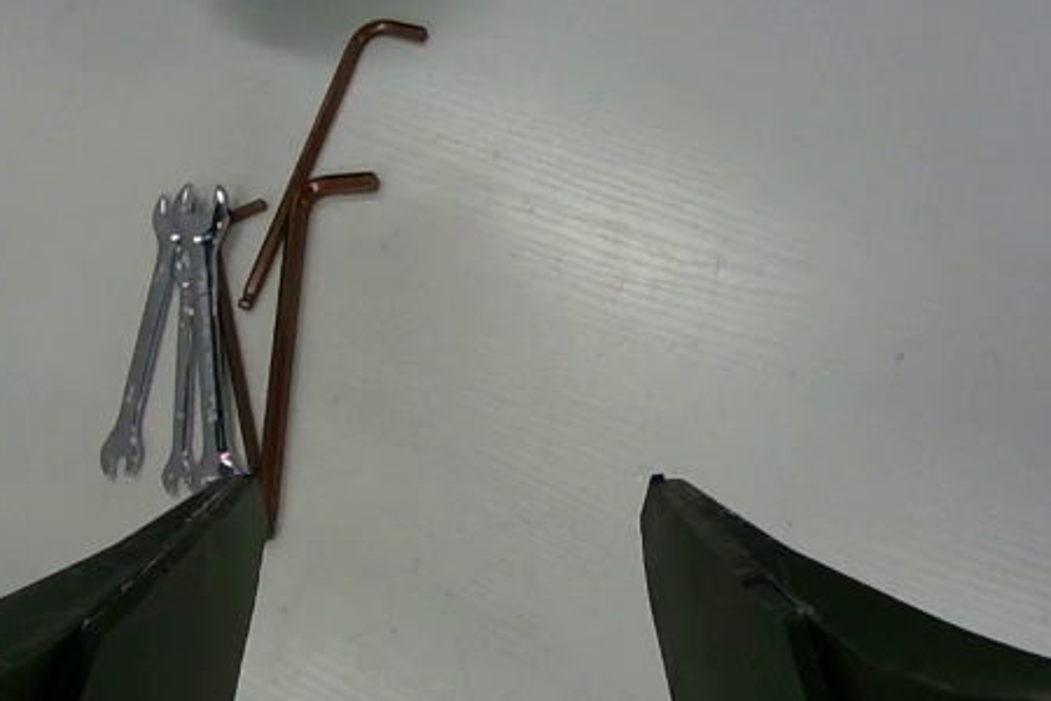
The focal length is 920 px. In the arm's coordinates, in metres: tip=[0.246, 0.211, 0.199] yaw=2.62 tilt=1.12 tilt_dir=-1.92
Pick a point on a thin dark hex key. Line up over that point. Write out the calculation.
Thin dark hex key: at (386, 26)
Spot straight below the gripper: (635, 546)
Gap right in the image ≈ -0.099 m
Gap up in the image ≈ 0.228 m
Image right, in the arm's axes = (cos(yaw), sin(yaw)) = (cos(2.62), sin(2.62)) = (-0.867, 0.498)
Image up, in the arm's axes = (-sin(yaw), cos(yaw)) = (-0.498, -0.867)
Move = gap right × image right + gap up × image up = -0.099 × (-0.867, 0.498) + 0.228 × (-0.498, -0.867) = (-0.028, -0.247) m
Target = tip + move = (0.246, 0.211) + (-0.028, -0.247) = (0.218, -0.036) m
Distance to move = √((-0.028)² + (-0.247)²) = 0.249 m
Lined up already (within 0.02 m)? 0.249 ≥ 0.02, so no
